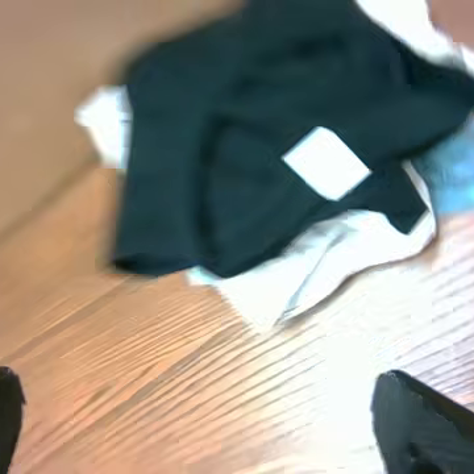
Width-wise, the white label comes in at 40 mm.
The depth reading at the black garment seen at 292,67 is 259 mm.
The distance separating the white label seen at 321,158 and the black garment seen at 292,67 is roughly 63 mm.
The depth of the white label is 240 mm.
